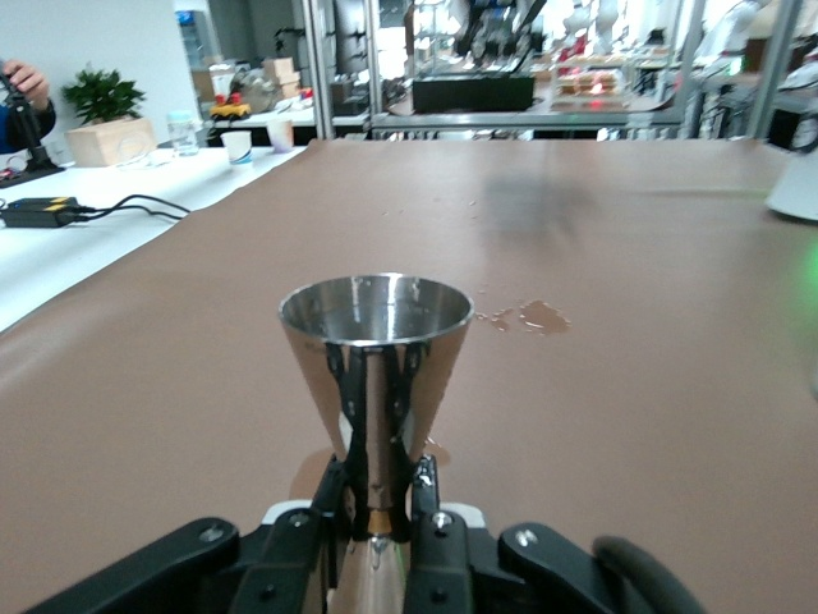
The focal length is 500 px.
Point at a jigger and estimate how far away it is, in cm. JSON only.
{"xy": [373, 376], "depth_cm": 9.9}
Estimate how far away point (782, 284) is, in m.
0.554
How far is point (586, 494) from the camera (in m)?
0.309
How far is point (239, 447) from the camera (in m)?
0.356
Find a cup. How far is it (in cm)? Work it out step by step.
Pixel: (237, 141)
Edge pixels: (236, 131), (236, 164)
Span in the image = 164 - 131 = 33 px
Real span ≈ 7.8 cm
Depth = focal length · real span / span in the image = 500 · 7.8 / 33 = 118.2 cm
